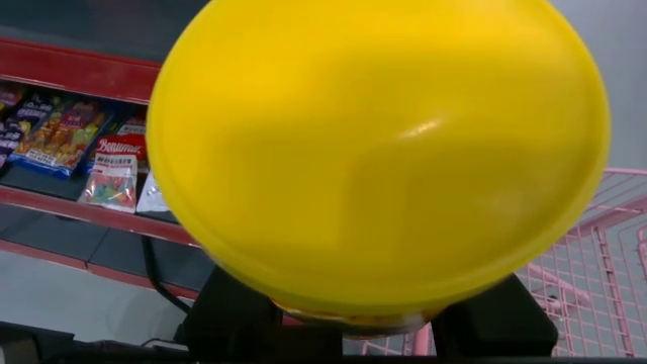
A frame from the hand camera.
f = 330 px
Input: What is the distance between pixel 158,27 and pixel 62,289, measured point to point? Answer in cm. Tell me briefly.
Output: Measured point to point, pixel 158,27 and pixel 62,289 are 115.1 cm apart.
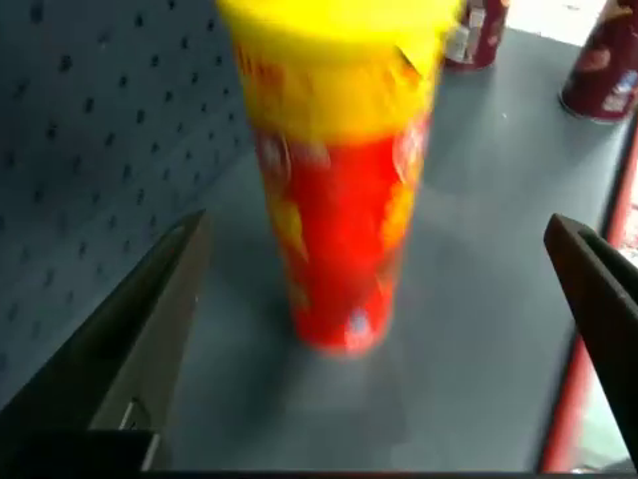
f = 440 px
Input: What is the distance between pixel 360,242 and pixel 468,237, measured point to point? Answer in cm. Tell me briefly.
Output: Measured point to point, pixel 360,242 and pixel 468,237 are 14.3 cm apart.
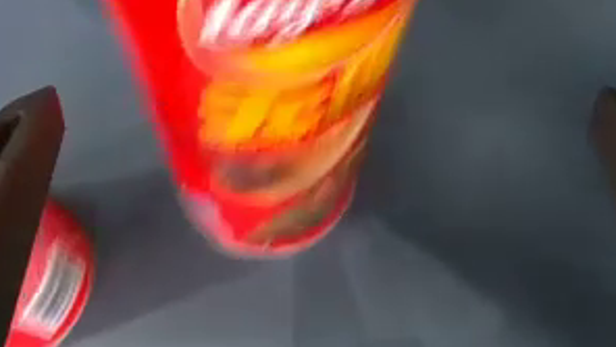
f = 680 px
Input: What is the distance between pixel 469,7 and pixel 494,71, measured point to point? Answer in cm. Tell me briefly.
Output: Measured point to point, pixel 469,7 and pixel 494,71 are 3.4 cm apart.
